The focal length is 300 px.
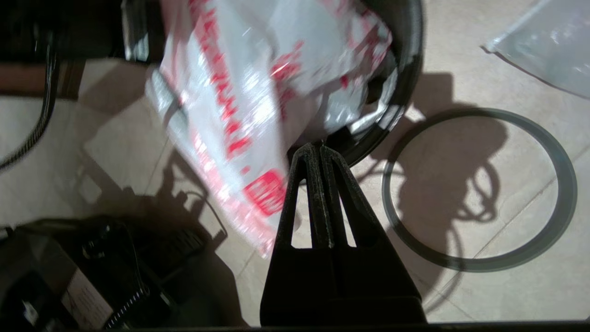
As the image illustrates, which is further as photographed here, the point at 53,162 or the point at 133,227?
the point at 53,162

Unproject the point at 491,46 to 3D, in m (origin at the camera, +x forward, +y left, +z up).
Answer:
(0.398, -0.262, 0.161)

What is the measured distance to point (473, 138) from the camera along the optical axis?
445mm

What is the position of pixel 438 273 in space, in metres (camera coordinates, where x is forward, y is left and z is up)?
(0.497, -0.238, -0.179)

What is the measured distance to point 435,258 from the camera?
494mm

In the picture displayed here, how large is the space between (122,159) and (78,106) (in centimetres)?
19.3

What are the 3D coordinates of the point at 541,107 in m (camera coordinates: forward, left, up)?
(0.408, -0.339, 0.082)

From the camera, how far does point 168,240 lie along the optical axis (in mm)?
586

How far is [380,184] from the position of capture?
1.669ft

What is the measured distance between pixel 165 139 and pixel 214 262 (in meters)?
0.30

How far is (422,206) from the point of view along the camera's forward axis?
48.9 cm

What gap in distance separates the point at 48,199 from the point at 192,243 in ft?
1.92

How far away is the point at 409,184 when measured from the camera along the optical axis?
491 millimetres

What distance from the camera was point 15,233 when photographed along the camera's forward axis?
50.8cm

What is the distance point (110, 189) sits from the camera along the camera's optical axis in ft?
2.51

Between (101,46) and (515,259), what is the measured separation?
0.58 m

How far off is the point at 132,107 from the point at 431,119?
25.12 inches

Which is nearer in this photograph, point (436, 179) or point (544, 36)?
point (544, 36)

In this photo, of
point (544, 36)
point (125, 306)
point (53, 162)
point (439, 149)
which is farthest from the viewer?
point (53, 162)

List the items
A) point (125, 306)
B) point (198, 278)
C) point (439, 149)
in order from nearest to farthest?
point (125, 306) → point (439, 149) → point (198, 278)

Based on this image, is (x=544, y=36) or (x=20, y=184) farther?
(x=20, y=184)

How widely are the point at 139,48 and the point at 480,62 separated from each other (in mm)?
437

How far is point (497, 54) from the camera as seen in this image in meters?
0.42
